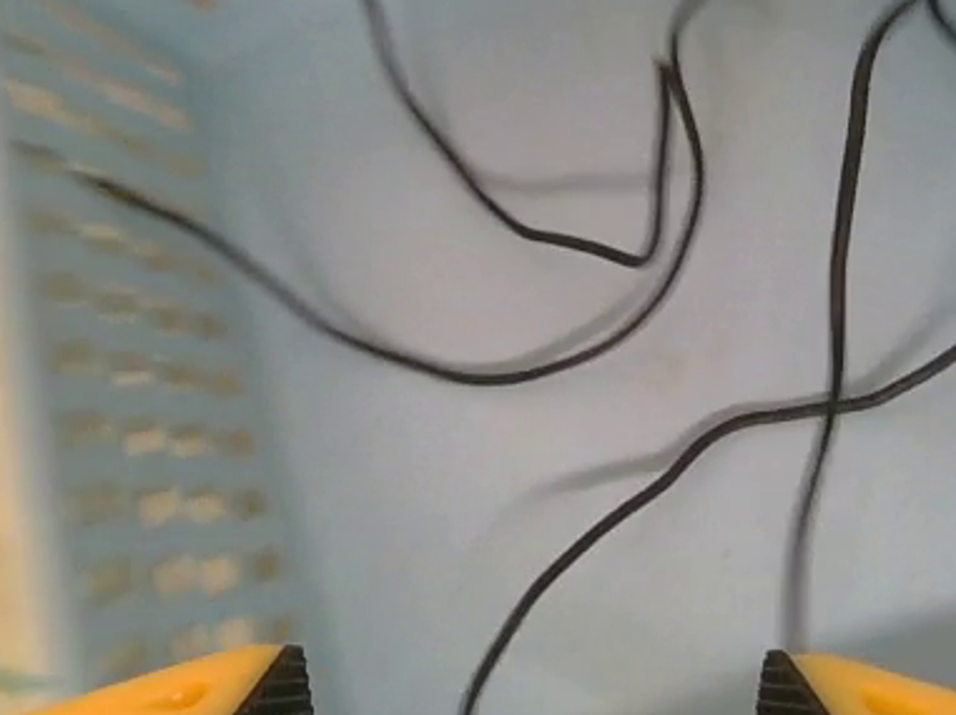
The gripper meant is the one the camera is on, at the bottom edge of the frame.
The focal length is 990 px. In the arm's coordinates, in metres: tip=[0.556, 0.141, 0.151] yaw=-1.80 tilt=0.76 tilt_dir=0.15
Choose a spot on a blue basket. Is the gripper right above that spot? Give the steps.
Blue basket: at (154, 360)
Where the gripper would land: (738, 624)
Gap right in the image: about -0.115 m
Gap up in the image: about 0.055 m
Image right, in the arm's axes = (cos(yaw), sin(yaw)) = (cos(-1.80), sin(-1.80)) = (-0.227, -0.974)
Image up, in the arm's axes = (-sin(yaw), cos(yaw)) = (0.974, -0.227)
Move = gap right * image right + gap up * image up = -0.115 * (-0.227, -0.974) + 0.055 * (0.974, -0.227) = (0.080, 0.100) m
Target = tip + move = (0.556, 0.141) + (0.080, 0.100) = (0.636, 0.241) m
Length of the move = sqrt(0.080^2 + 0.100^2) = 0.128 m
Lined up (within 0.02 m)? 0.128 >= 0.02, so no
